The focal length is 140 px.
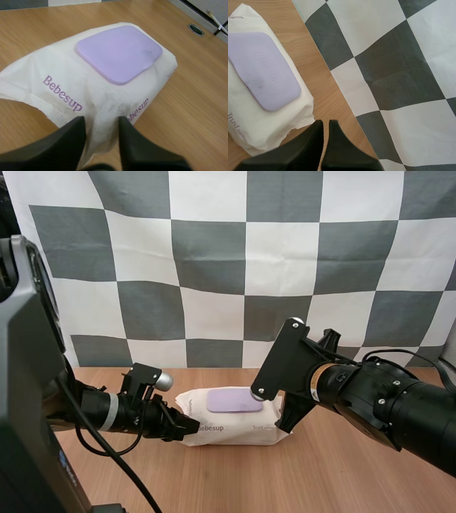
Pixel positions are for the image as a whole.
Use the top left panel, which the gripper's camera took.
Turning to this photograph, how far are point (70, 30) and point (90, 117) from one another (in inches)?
8.39

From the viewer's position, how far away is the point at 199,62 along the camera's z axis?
38.1cm

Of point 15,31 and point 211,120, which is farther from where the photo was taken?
point 211,120

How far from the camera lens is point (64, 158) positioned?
81 mm

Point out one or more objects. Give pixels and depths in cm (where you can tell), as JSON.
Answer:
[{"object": "lid", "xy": [119, 53], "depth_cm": 15.1}, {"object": "round cable port", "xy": [195, 30]}]

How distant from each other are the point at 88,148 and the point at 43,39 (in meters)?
0.194

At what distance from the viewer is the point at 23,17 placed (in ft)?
0.788

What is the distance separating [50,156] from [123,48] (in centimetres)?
12.7

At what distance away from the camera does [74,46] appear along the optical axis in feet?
0.444

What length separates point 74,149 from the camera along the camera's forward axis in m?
0.095

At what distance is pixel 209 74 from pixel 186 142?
236 millimetres

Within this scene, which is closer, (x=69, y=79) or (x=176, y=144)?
(x=69, y=79)

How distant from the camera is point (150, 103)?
23.1cm

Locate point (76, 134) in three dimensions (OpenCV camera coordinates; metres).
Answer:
(-0.026, 0.034, 0.097)

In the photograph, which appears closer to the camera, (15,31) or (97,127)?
(97,127)

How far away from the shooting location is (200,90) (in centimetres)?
30.4

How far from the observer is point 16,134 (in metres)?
0.143

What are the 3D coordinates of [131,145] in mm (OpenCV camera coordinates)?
(9, 29, 68)
